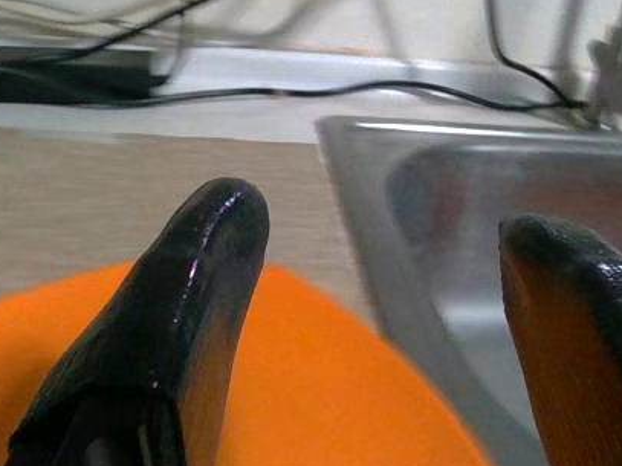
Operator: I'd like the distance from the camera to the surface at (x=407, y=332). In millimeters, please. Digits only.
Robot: 289
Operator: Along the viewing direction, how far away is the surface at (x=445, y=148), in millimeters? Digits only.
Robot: 503
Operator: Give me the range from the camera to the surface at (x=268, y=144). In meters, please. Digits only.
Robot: 0.463
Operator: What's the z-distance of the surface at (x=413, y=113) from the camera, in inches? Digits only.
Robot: 21.7
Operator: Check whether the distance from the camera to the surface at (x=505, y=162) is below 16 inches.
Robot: No
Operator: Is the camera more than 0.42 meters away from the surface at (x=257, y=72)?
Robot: Yes
